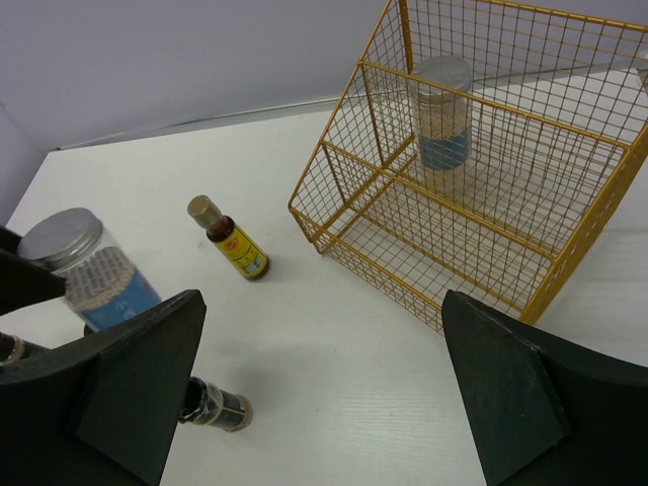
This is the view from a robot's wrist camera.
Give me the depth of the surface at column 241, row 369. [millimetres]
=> about 482 mm
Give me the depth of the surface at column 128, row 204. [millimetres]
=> about 706 mm
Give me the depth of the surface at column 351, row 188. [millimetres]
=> about 570 mm
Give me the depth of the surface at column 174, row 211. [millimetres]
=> about 661 mm
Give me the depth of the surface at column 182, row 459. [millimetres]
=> about 447 mm
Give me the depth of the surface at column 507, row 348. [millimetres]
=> about 94 mm
